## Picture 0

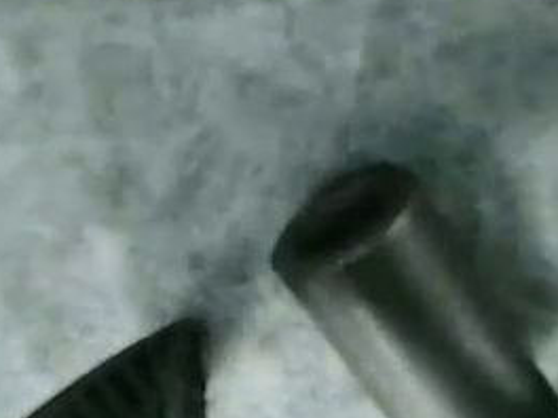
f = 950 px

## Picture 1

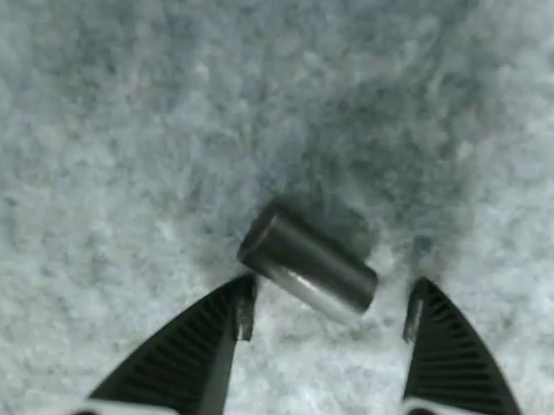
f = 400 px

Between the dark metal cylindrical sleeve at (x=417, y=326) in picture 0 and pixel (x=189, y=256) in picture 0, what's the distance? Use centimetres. 2.7 centimetres
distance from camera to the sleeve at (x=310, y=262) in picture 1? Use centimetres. 10.2 centimetres
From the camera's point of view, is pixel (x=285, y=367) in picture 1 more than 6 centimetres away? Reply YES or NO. YES
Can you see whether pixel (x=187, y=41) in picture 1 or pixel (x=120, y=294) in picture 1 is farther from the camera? pixel (x=120, y=294) in picture 1
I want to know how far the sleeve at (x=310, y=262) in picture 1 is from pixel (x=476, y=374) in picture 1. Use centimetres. 4.3 centimetres
